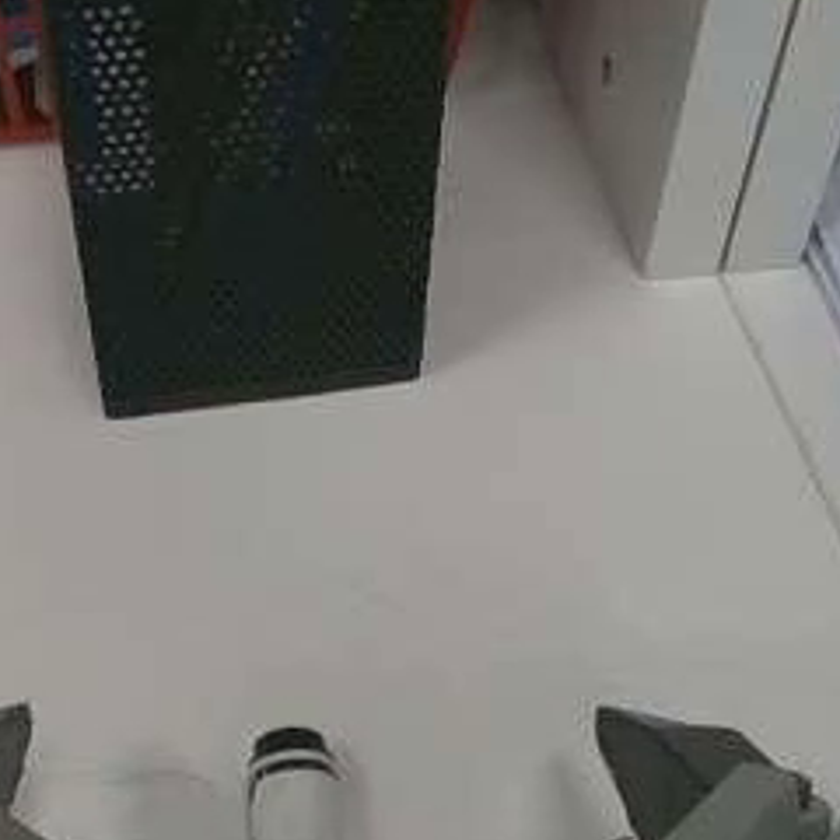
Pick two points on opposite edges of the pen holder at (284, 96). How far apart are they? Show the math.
Real span ≈ 7.1 cm
Opposite edges: (57, 96), (442, 96)
Span in the image = 442 − 57 = 385 px
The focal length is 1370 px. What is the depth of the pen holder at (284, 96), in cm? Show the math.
Depth = focal length × real span ÷ span in the image = 1370 × 7.1 ÷ 385 = 25.3 cm
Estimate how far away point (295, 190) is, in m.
0.263
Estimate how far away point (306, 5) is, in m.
0.234
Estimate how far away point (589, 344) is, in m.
0.314
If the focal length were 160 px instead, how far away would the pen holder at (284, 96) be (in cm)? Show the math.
Depth = focal length × real span ÷ span in the image = 160 × 7.1 ÷ 385 = 3.0 cm
